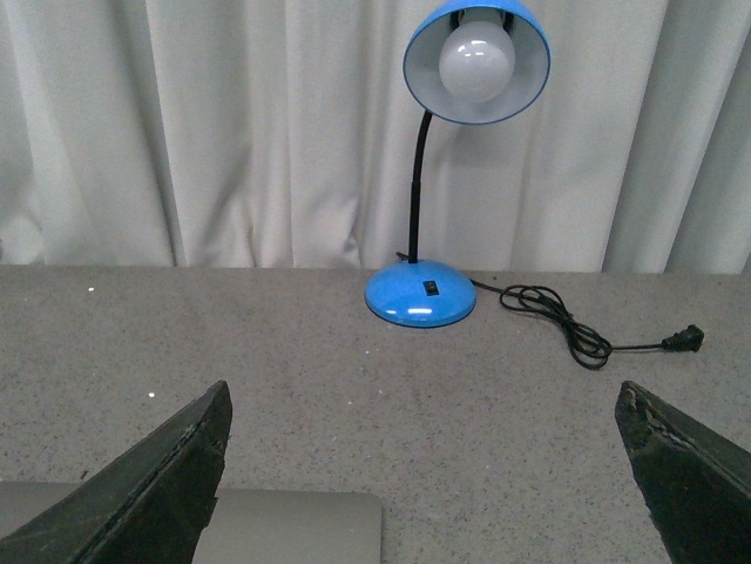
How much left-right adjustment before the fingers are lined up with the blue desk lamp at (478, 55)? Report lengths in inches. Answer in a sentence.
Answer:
To line the gripper up with the blue desk lamp at (478, 55), it needs to move 2.7 inches to the right.
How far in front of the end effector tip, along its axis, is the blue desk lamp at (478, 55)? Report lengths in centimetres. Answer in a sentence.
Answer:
Projected onto the approach axis, the distance from the fingertips to the blue desk lamp at (478, 55) comes to 32.4 centimetres.
